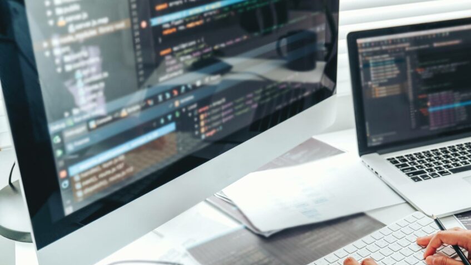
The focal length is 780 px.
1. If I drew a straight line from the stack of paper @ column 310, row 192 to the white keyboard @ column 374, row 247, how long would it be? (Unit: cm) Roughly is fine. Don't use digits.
Nineteen centimetres
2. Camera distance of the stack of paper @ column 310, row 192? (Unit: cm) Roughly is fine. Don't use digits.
One hundred thirty-three centimetres
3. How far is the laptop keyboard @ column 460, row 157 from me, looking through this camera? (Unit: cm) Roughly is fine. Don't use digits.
One hundred forty-two centimetres
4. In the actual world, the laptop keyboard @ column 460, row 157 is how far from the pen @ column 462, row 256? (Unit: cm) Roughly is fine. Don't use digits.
Thirty-two centimetres
